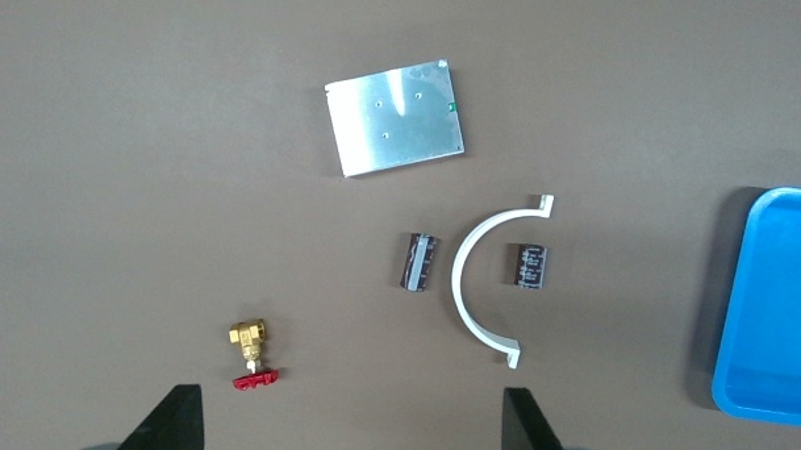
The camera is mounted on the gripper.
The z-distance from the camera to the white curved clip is 57.5 centimeters.
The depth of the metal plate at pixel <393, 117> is 53.8 centimeters.
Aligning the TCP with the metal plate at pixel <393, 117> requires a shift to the right.
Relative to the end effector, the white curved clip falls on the right.
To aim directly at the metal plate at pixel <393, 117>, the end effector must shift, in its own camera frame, up.
